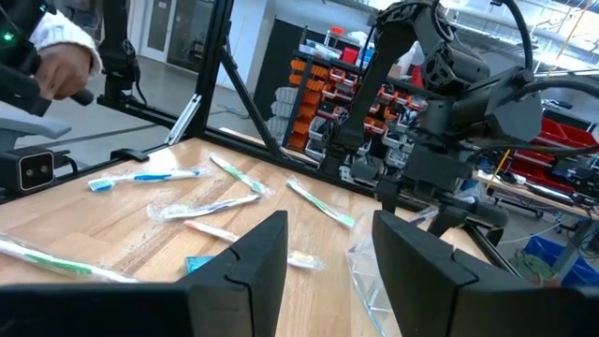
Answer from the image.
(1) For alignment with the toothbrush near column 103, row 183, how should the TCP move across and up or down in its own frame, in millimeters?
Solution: left: 293 / down: 113
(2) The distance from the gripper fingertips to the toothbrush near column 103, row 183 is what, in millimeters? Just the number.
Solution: 432
